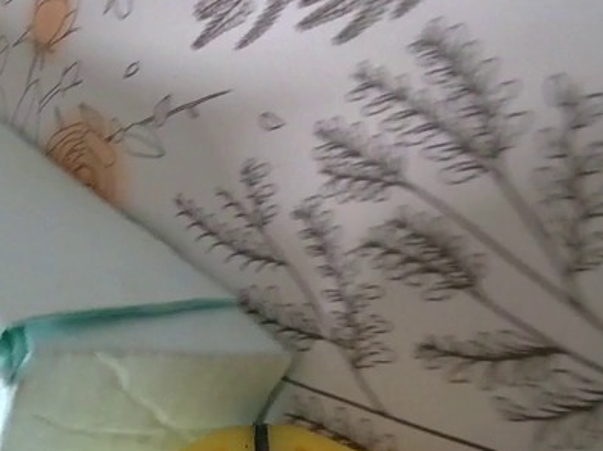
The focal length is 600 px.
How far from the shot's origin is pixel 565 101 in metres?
0.071

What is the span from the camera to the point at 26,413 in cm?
6.7

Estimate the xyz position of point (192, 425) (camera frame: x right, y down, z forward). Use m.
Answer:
(-0.016, 0.029, 0.085)

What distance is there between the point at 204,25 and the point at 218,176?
2.7cm

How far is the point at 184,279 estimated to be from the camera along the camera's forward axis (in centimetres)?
9.4

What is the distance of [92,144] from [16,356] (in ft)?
0.217

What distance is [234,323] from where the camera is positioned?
3.59 inches

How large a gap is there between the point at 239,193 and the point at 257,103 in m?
0.015

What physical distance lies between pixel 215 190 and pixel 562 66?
0.056m

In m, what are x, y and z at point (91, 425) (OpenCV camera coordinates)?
(-0.027, 0.025, 0.073)

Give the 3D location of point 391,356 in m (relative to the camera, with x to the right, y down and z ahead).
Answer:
(0.012, 0.018, 0.084)

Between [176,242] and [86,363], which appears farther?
[176,242]

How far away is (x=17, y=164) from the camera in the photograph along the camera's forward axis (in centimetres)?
10.9

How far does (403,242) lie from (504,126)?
2.0 centimetres

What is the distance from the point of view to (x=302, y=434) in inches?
3.36

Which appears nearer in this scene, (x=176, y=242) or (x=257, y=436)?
(x=257, y=436)

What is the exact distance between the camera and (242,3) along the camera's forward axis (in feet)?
0.321

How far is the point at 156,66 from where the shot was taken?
0.110 metres

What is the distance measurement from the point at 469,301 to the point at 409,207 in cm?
1.5

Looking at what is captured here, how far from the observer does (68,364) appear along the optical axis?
0.066 meters
